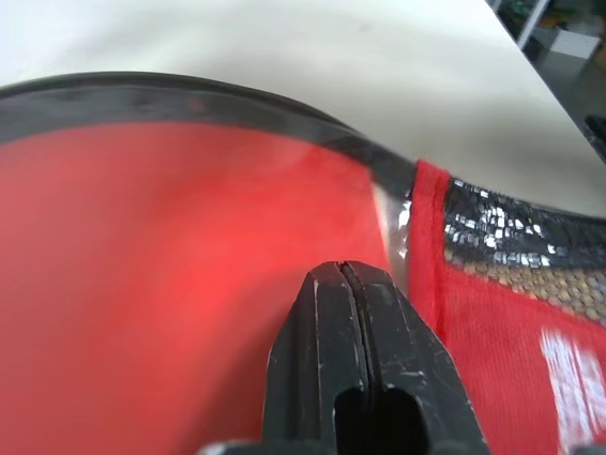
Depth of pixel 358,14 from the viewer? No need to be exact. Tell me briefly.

The depth is 305 mm.

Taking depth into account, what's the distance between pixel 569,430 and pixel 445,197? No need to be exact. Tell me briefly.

~68 mm

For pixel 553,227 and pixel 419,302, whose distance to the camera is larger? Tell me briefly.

Pixel 553,227 is farther.

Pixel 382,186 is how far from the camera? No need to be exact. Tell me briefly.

Its depth is about 132 mm.

